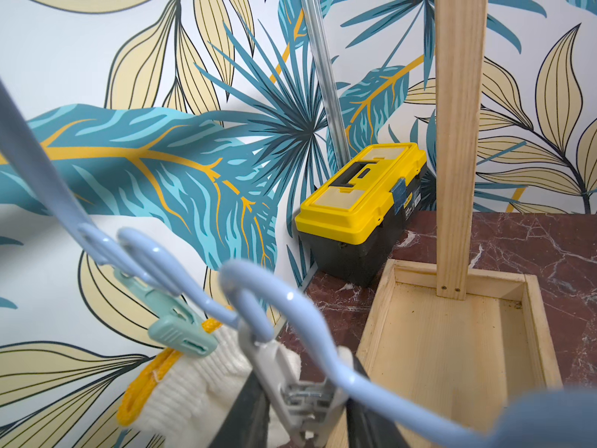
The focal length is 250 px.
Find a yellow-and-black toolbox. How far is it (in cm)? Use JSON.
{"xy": [353, 217], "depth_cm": 46.4}
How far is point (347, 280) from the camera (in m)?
0.58
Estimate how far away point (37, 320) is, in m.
0.26
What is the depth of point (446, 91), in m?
0.29
